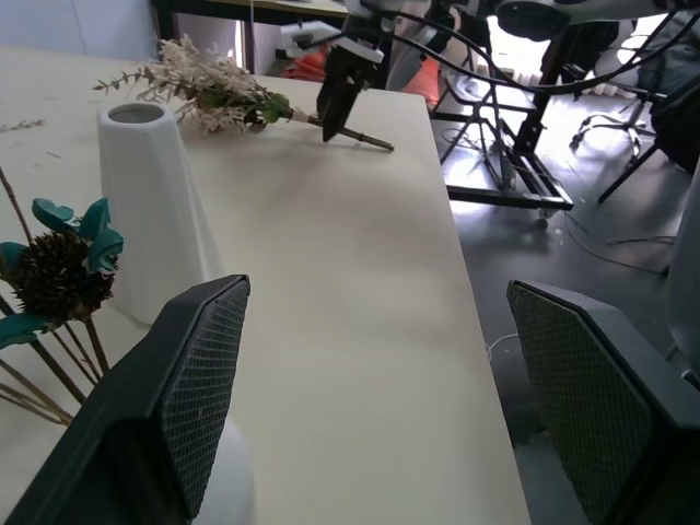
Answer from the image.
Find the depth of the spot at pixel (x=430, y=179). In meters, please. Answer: 0.535 meters
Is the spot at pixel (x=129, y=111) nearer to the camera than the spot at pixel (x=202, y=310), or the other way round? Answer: The spot at pixel (x=202, y=310)
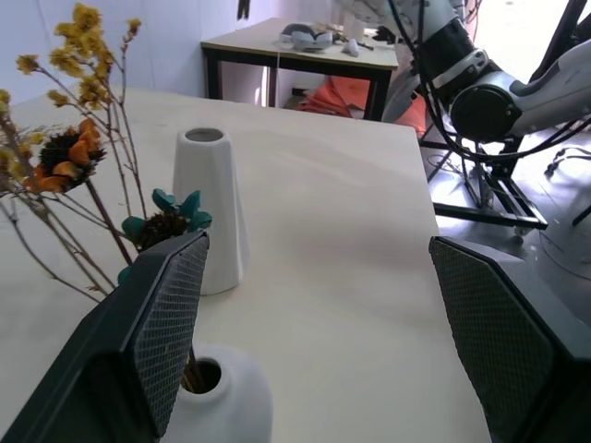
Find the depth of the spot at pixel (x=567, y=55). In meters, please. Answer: 0.346 meters
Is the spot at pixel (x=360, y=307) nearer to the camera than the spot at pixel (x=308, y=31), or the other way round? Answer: The spot at pixel (x=360, y=307)
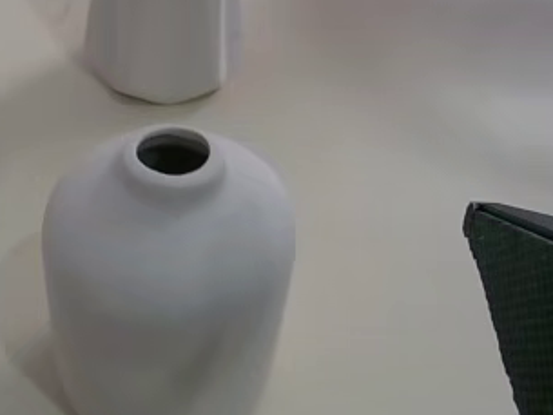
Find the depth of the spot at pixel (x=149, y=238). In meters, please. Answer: 0.162 meters
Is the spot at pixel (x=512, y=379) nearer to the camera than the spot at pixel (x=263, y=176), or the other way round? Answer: The spot at pixel (x=512, y=379)
